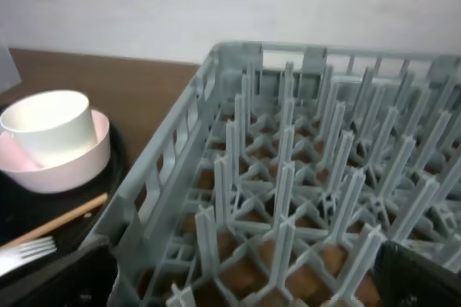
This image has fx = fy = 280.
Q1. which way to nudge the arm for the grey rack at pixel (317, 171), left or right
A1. right

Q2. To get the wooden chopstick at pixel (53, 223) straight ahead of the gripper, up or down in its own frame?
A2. down

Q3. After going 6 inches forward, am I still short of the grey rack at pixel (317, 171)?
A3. yes

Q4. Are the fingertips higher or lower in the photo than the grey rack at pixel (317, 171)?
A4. lower

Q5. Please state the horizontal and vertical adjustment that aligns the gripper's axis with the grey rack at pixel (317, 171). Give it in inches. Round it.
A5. right by 3 inches and down by 4 inches

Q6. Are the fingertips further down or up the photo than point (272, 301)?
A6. up

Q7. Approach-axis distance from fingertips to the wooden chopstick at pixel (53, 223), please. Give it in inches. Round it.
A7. 6 inches

